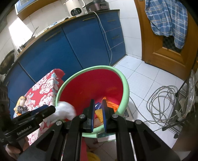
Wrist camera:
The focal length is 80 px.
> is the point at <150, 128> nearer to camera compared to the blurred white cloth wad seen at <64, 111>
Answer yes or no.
no
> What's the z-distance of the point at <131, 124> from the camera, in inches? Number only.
2.7
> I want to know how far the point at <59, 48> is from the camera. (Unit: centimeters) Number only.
53.6
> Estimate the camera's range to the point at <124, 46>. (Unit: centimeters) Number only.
104.4
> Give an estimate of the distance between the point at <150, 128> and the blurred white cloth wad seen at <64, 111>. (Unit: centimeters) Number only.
67.0
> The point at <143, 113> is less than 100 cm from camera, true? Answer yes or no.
yes
